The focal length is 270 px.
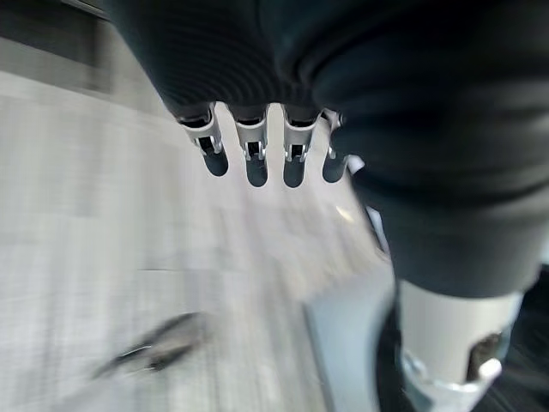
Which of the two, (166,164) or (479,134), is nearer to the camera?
(479,134)

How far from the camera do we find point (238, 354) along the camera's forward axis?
2.108 ft

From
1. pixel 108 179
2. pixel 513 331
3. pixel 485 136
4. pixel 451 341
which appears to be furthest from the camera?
pixel 108 179

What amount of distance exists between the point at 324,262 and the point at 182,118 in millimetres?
885

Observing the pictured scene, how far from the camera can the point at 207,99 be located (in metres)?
0.077

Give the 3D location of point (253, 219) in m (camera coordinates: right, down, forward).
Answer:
(-0.084, -0.012, 0.854)

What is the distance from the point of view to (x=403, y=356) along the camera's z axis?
0.296 feet

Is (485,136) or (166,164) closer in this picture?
(485,136)

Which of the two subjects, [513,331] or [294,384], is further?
[294,384]

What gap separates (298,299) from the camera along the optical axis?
814 millimetres

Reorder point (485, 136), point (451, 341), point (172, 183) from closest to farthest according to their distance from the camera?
1. point (485, 136)
2. point (451, 341)
3. point (172, 183)

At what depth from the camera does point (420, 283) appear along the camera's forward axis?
2.75 inches

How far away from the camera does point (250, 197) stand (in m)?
0.889

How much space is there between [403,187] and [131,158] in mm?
797

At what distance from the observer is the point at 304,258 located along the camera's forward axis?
2.954ft

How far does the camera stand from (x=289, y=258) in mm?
864

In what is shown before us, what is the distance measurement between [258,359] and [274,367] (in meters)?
0.051

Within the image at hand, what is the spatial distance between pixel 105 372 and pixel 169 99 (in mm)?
593

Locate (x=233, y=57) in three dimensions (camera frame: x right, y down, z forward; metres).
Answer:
(-0.010, -0.035, 0.058)

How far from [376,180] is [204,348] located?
643 mm

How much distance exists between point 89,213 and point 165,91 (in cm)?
65.2

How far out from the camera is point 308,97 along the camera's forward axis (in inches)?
2.97

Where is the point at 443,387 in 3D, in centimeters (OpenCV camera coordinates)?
(5.0, 5.1, 8.3)
